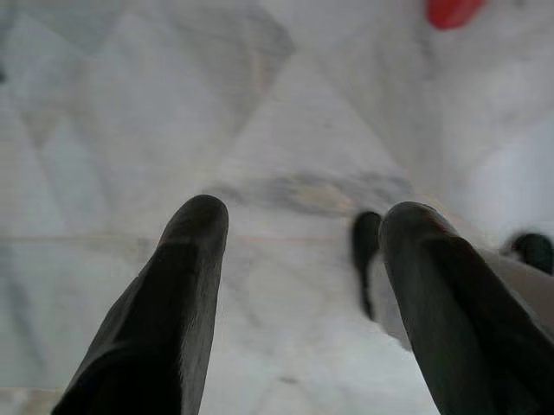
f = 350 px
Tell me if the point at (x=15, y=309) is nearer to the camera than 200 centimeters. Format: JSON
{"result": true}

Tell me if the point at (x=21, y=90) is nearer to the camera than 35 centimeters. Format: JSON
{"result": false}

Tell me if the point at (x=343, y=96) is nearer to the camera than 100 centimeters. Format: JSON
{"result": true}

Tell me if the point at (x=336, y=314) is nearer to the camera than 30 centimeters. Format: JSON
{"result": false}

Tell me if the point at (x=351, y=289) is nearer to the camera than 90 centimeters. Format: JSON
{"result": true}

